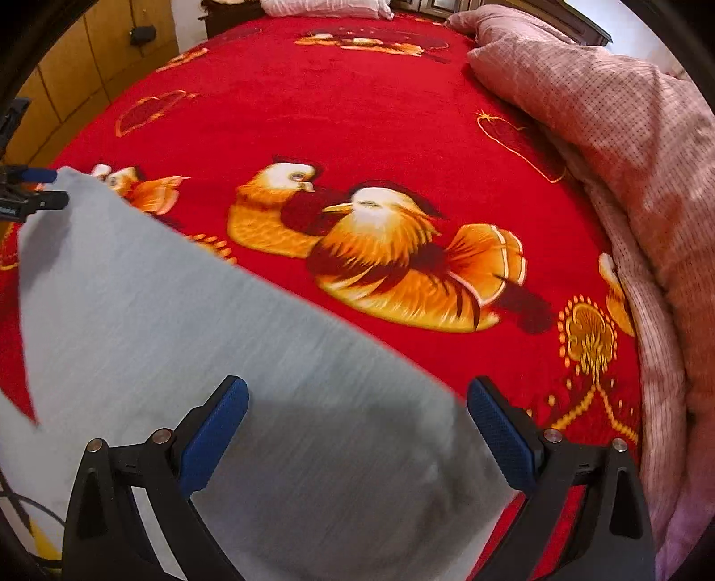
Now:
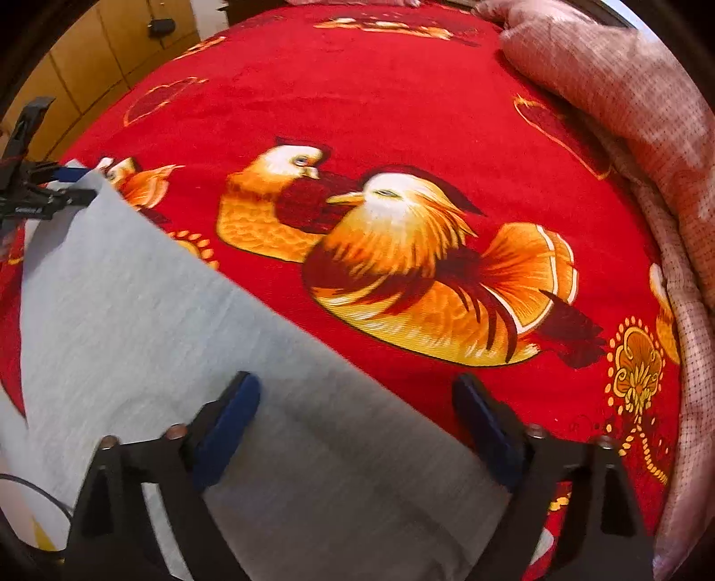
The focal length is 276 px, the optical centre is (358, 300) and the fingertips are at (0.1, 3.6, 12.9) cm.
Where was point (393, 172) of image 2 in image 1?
[373, 186]
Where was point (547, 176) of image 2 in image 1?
[502, 183]
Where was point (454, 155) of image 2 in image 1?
[424, 168]
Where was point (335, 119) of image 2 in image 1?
[324, 138]
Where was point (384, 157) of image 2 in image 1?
[366, 173]
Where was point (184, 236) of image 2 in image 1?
[201, 238]
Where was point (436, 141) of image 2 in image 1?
[408, 158]
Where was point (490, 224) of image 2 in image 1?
[452, 224]
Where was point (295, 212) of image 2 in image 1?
[297, 219]
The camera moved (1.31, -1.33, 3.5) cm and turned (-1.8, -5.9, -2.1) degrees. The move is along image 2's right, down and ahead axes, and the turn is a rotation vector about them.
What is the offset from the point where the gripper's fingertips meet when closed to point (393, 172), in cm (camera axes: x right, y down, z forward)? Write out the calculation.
In image 1: (373, 186)
Lens distortion: too large to triangulate
Depth by eye: about 14.8 cm
Right of the camera: about 2.0 cm
Down from the camera: about -7.4 cm
Offset = (right, down, depth) - fingertips = (2.0, -7.4, 14.8) - (0.1, 3.6, 12.9) = (1.9, -11.0, 1.9) cm
Between the fingers? no
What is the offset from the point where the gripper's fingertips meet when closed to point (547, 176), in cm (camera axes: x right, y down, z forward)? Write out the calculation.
In image 1: (502, 183)
Lens distortion: too large to triangulate
Depth by eye: about 15.7 cm
Right of the camera: about 14.3 cm
Down from the camera: about -9.4 cm
Offset = (right, down, depth) - fingertips = (14.3, -9.4, 15.7) - (0.1, 3.6, 12.9) = (14.2, -13.0, 2.8) cm
Between the fingers? no
